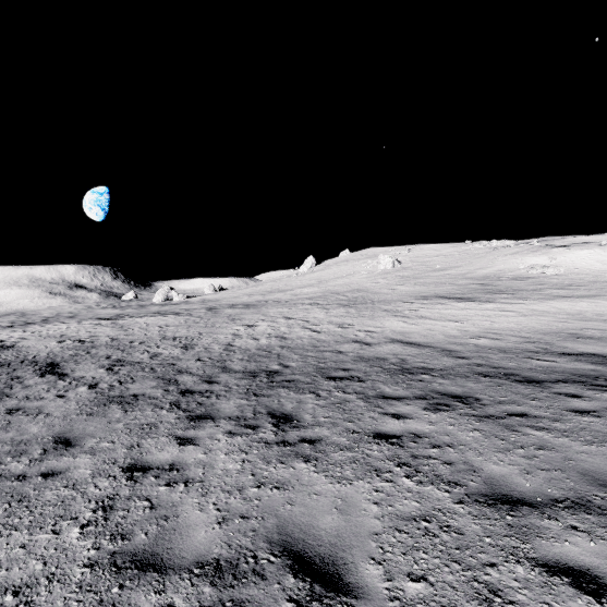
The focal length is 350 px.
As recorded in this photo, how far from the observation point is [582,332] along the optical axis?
14217mm

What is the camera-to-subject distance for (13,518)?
4.43 m

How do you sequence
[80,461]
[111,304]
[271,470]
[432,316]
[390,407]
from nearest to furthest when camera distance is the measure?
[271,470], [80,461], [390,407], [432,316], [111,304]

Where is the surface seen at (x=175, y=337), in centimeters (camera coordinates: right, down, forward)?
(-735, 202, 2042)

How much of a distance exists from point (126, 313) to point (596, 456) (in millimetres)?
46950

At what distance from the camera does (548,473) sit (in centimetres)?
457

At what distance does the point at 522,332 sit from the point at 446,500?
529 inches

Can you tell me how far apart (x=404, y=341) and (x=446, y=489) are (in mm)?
10957

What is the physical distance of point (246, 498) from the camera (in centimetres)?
450

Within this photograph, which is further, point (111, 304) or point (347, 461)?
point (111, 304)

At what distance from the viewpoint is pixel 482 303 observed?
2331 centimetres

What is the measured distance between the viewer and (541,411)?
674cm

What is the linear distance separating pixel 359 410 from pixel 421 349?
267 inches

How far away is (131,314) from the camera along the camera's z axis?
40.8 meters

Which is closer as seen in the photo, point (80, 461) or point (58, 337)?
point (80, 461)

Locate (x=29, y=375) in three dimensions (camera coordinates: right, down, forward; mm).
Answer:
(-9893, 2652, 12956)

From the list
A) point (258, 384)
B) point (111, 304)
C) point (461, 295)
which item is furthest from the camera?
point (111, 304)

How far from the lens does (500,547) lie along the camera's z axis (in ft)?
11.0

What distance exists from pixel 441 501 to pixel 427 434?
6.48 ft

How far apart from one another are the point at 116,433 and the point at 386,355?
348 inches

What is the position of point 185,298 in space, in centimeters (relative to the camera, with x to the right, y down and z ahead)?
(-2318, -85, 7008)

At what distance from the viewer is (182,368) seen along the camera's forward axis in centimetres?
1259
